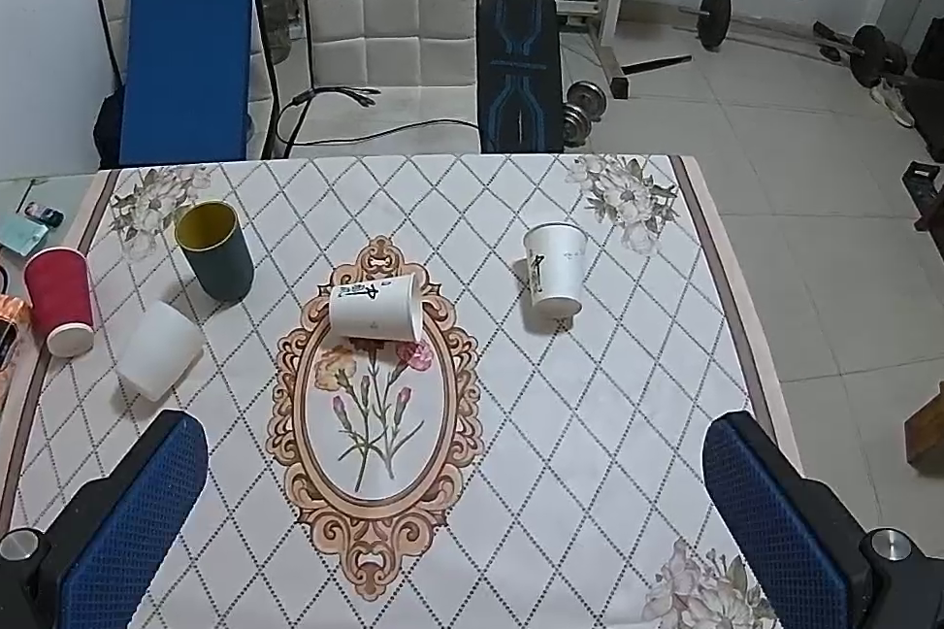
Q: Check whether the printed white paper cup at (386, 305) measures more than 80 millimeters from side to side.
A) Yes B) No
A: B
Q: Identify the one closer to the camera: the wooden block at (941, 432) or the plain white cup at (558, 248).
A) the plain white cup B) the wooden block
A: A
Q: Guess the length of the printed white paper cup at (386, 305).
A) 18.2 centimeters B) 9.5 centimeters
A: B
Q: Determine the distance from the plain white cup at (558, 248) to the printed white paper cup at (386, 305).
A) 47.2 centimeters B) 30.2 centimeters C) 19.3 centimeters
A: C
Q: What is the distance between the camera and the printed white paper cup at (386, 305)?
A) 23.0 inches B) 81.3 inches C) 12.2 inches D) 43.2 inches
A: A
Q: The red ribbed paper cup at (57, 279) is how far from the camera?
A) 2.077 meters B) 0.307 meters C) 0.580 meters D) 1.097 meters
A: C
